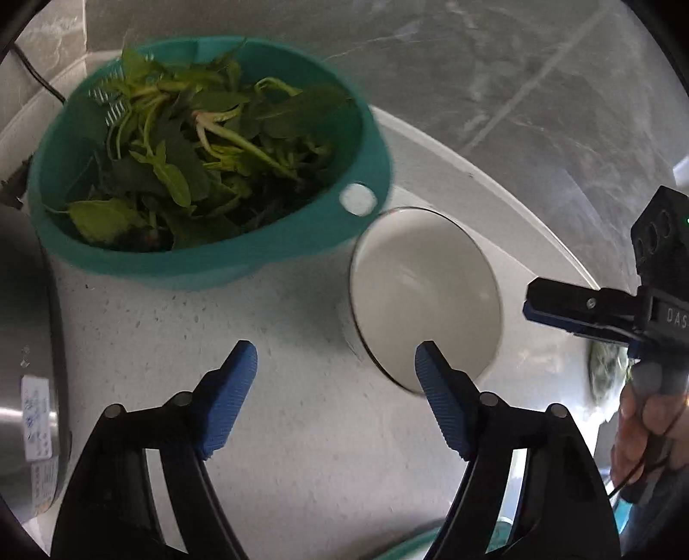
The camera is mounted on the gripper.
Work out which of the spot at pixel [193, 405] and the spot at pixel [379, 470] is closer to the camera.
the spot at pixel [193, 405]
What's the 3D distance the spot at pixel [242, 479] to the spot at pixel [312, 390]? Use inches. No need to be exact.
4 inches
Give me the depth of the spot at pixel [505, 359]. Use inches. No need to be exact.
11 inches
